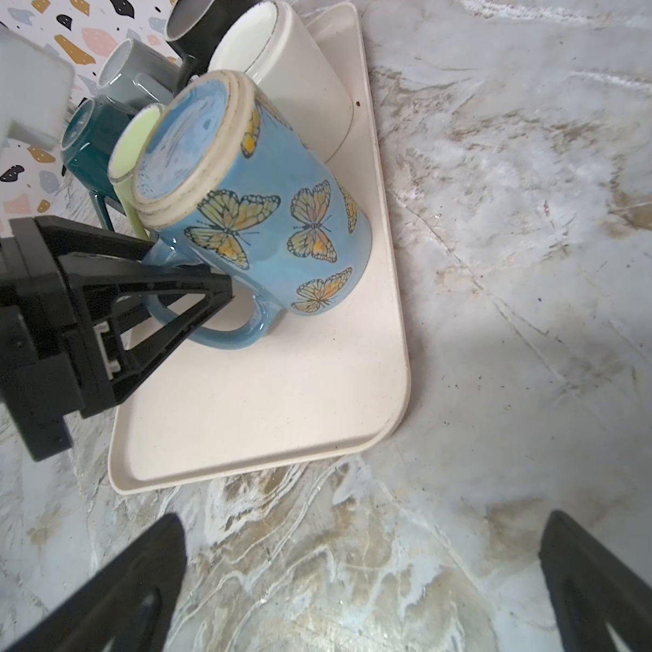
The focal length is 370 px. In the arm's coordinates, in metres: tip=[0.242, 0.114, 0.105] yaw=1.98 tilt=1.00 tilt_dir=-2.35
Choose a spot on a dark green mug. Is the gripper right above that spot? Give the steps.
Dark green mug: pixel (102, 116)
Going straight down, the gripper lands at: (467, 521)
Gap right in the picture: about -0.216 m
Gap up in the picture: about 0.252 m
Picture right, in the arm's axes = (cos(yaw), sin(yaw)) = (cos(1.98), sin(1.98)) = (-0.398, 0.917)
Picture up, in the arm's axes = (-sin(yaw), cos(yaw)) = (-0.917, -0.398)
Move = gap right * picture right + gap up * picture up = -0.216 * (-0.398, 0.917) + 0.252 * (-0.917, -0.398) = (-0.145, -0.298) m
New position = tip + move = (0.242, 0.114) + (-0.145, -0.298) = (0.097, -0.184) m
Distance to move = sqrt((-0.145)^2 + (-0.298)^2) = 0.331 m
Lined up (within 0.02 m)? 0.331 >= 0.02, so no
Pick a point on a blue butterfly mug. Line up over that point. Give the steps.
Blue butterfly mug: pixel (243, 202)
Going straight down, the gripper lands at: (467, 521)
Gap right in the picture: about -0.061 m
Gap up in the picture: about 0.123 m
Picture right, in the arm's axes = (cos(yaw), sin(yaw)) = (cos(1.98), sin(1.98)) = (-0.398, 0.917)
Picture up, in the arm's axes = (-sin(yaw), cos(yaw)) = (-0.917, -0.398)
Move = gap right * picture right + gap up * picture up = -0.061 * (-0.398, 0.917) + 0.123 * (-0.917, -0.398) = (-0.089, -0.105) m
New position = tip + move = (0.242, 0.114) + (-0.089, -0.105) = (0.153, 0.009) m
Distance to move = sqrt((-0.089)^2 + (-0.105)^2) = 0.138 m
Lined up already (within 0.02 m)? 0.138 >= 0.02, so no
